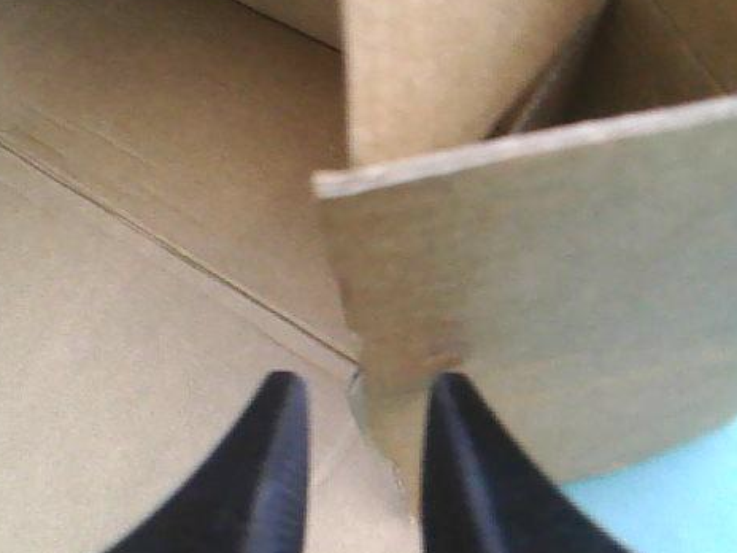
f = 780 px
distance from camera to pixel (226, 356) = 24.8cm
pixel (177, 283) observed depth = 25.9cm
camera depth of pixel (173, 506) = 8.3cm
